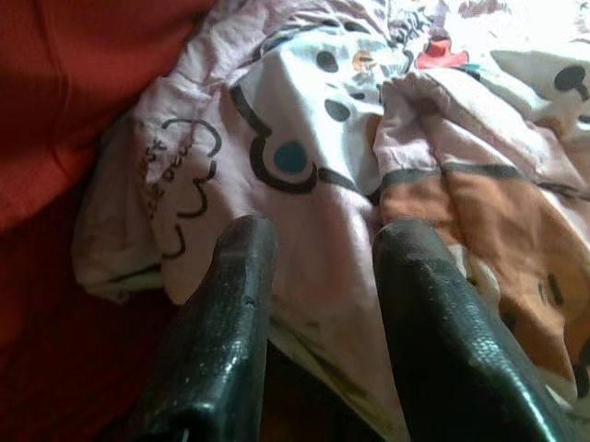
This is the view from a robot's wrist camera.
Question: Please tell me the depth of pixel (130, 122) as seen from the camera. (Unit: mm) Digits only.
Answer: 342

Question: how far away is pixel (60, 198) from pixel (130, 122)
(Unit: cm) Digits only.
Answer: 10

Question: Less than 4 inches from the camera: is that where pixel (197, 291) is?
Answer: yes

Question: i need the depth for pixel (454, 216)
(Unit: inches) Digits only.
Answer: 9

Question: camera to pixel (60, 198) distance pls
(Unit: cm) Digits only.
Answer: 34

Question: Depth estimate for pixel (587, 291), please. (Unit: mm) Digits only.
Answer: 205

